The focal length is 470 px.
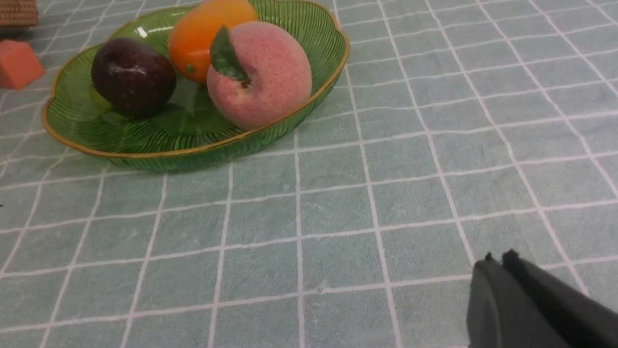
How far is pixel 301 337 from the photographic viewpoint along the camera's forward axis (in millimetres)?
236

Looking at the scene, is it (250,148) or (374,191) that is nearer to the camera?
(374,191)

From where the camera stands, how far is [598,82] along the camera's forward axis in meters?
0.348

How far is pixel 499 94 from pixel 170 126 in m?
0.261

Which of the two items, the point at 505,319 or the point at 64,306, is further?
the point at 64,306

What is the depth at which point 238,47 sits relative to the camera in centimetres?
31.6

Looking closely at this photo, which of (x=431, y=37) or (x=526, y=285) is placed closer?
(x=526, y=285)

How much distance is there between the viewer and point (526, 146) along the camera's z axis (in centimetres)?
30.9

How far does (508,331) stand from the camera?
3.20 inches

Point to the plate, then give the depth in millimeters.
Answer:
(78, 126), 381 millimeters

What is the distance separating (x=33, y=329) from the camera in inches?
10.41

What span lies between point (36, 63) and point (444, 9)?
419 mm

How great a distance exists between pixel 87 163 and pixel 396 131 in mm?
237

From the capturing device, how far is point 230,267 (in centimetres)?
27.5

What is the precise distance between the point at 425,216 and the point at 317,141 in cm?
10.5

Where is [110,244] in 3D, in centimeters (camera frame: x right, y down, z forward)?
(-12.6, 4.5, 30.3)

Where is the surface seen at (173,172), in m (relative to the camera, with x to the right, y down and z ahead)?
(-0.099, -0.001, 0.346)

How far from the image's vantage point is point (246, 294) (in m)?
0.259
